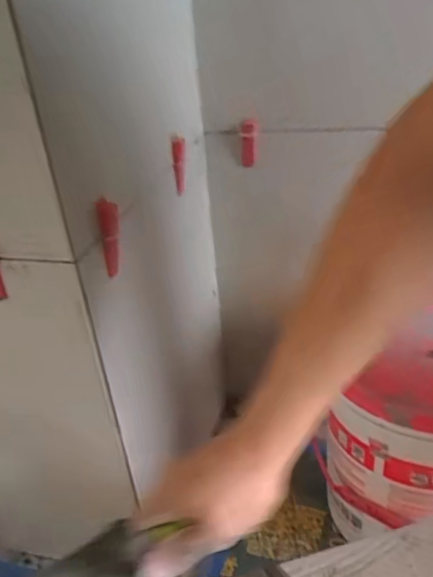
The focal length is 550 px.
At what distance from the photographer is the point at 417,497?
728mm

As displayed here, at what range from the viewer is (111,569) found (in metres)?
0.431

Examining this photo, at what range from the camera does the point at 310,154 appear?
903 mm

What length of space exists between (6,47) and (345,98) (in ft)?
1.584

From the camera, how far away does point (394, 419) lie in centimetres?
66.9

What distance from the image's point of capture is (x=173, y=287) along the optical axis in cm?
98.2

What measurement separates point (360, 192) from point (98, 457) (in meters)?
0.652

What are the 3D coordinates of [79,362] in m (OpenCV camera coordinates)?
(-0.200, 0.109, 0.795)

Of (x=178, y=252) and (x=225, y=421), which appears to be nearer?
(x=178, y=252)

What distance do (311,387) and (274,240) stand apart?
2.126ft

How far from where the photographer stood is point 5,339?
76.0 centimetres

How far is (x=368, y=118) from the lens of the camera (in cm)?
84.0

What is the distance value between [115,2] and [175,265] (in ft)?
1.512

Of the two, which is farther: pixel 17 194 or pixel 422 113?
pixel 17 194

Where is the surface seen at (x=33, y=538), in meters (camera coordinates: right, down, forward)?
(-0.296, 0.404, 0.849)

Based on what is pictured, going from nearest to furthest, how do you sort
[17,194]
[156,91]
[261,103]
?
[17,194]
[156,91]
[261,103]

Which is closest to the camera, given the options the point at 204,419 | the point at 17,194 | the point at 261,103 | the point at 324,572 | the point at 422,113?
the point at 422,113

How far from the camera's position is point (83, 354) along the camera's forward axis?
0.793m

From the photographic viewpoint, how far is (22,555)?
2.934 ft

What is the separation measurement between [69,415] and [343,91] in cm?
61.7

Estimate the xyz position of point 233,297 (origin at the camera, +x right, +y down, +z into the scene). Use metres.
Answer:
(0.031, 0.019, 1.066)

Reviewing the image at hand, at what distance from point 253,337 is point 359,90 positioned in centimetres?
51.5

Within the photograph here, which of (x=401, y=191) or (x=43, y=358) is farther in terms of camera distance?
(x=43, y=358)
